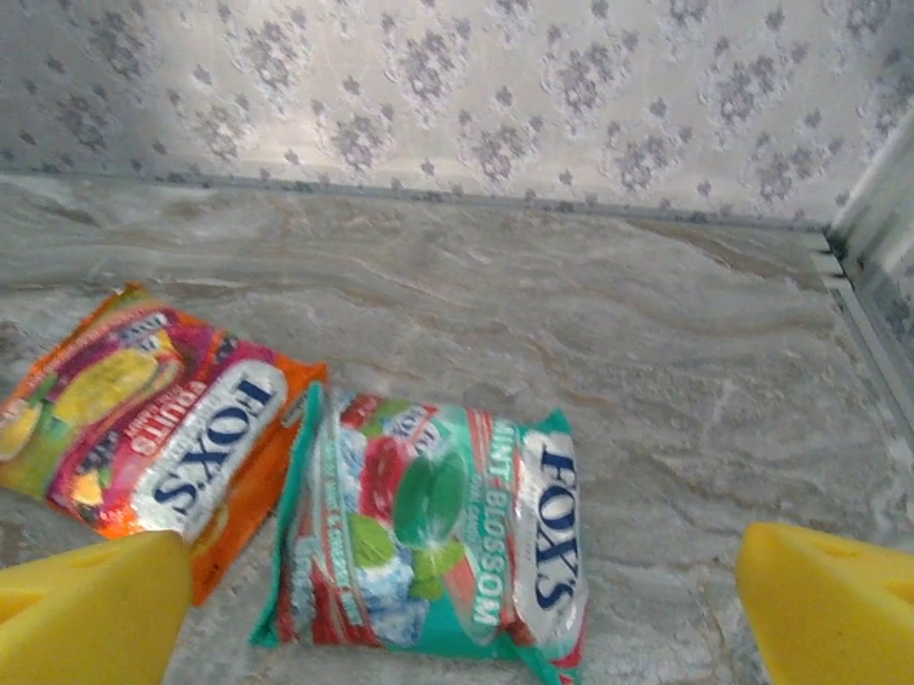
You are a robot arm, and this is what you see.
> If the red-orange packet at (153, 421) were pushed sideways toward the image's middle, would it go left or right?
right
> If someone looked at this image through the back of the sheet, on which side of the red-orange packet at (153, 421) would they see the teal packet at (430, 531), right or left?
left
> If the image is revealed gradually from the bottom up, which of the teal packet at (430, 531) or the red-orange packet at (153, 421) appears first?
the teal packet
